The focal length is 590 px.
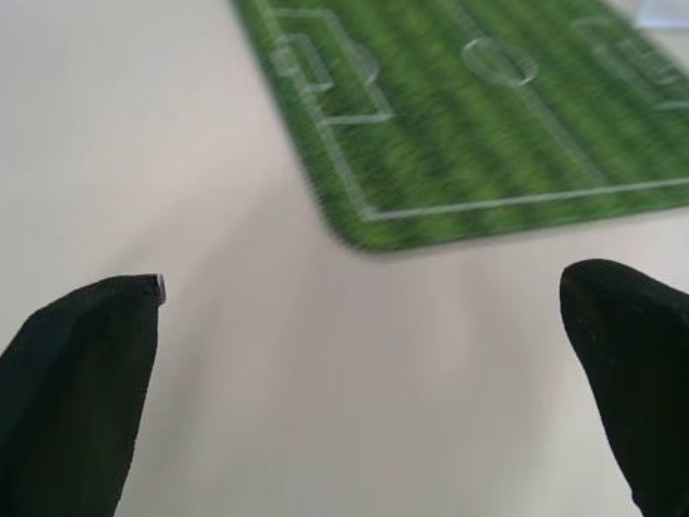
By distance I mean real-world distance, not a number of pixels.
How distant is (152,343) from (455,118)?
0.173 meters

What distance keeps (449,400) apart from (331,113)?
0.386ft

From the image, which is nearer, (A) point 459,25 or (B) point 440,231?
(B) point 440,231

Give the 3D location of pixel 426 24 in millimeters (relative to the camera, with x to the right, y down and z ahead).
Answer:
(40, -114, 282)

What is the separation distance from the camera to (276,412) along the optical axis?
14.2cm

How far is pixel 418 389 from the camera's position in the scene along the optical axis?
0.154 m

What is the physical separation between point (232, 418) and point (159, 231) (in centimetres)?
6.1

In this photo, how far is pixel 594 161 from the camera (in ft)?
0.778

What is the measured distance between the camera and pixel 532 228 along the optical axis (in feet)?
0.666

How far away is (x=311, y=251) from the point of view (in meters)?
0.176

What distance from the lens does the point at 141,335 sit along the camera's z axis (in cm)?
9.1

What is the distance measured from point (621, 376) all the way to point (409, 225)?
0.112 metres

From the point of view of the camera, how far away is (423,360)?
0.160 metres

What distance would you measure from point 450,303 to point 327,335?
0.131 feet

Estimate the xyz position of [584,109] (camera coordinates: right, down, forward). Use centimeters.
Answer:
(10.8, -6.7, 26.2)

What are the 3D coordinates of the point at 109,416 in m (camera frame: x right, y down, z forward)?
(-0.032, 0.021, 0.079)

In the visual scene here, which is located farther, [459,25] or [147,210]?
[459,25]

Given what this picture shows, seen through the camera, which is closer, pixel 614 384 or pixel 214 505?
pixel 614 384

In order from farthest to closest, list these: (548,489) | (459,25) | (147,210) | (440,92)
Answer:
(459,25) > (440,92) > (147,210) > (548,489)

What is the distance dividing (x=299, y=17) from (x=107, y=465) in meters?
0.227

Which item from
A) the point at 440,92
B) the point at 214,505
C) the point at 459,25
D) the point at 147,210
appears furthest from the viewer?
the point at 459,25

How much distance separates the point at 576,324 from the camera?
97 millimetres

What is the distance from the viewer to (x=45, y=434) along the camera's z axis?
6.2 centimetres
